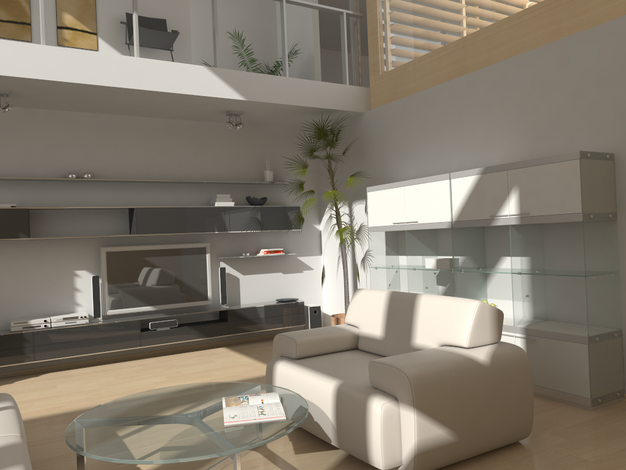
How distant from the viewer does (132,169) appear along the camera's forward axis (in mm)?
6092

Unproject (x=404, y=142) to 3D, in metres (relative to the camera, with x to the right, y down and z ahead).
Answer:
(0.98, -0.99, 5.81)

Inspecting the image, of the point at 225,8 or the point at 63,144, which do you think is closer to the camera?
the point at 63,144

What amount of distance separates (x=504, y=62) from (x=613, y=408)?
2.85m

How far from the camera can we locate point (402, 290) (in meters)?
5.48

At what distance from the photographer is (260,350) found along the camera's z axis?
6.11m

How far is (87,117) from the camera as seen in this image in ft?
19.2

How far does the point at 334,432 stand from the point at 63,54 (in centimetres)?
394

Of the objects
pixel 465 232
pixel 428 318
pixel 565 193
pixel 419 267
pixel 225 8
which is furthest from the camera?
pixel 225 8

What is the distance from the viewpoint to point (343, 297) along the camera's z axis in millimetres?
6901

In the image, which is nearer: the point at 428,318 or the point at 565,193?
the point at 428,318

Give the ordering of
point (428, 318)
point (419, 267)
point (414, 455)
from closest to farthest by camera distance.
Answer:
1. point (414, 455)
2. point (428, 318)
3. point (419, 267)

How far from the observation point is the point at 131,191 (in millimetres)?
6080

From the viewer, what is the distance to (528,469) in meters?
2.80

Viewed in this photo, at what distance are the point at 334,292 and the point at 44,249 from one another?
11.3 feet

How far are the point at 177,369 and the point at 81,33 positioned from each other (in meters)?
3.71

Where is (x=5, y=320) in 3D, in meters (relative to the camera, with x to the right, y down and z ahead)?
(-3.07, 0.86, 5.42)

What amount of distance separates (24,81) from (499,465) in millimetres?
4685

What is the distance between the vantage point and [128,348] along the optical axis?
5.73 metres

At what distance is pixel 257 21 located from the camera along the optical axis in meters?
8.16

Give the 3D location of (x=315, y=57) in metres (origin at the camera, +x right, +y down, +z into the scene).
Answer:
(0.04, -2.43, 7.43)

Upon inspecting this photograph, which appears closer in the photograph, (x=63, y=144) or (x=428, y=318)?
(x=428, y=318)

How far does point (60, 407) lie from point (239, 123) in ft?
11.2
